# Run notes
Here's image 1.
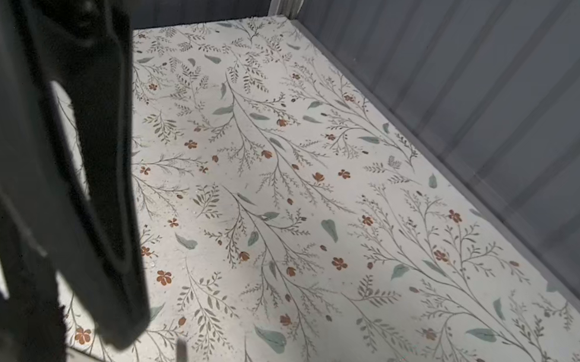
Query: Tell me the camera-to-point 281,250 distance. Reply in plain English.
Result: Maybe 466 millimeters.
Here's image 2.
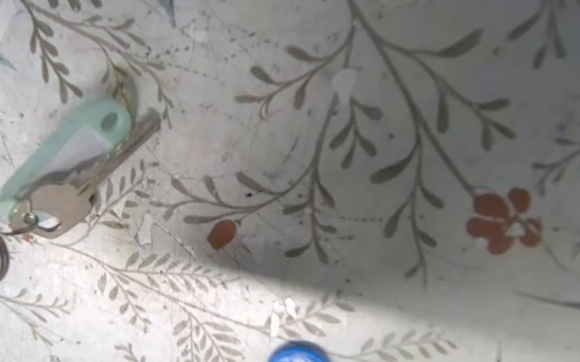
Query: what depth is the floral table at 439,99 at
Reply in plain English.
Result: Roughly 124 millimeters from the viewpoint.
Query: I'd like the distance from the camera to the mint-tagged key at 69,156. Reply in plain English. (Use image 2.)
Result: Somewhere near 119 millimeters.
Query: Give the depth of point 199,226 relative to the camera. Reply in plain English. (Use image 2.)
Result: I'd estimate 128 millimeters.
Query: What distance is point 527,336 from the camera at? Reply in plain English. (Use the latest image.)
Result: It's about 138 millimeters away.
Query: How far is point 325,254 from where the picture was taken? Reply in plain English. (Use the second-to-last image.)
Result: Point 325,254 sits about 483 millimeters away.
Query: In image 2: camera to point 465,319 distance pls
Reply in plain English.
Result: The camera is 136 millimeters from point 465,319.
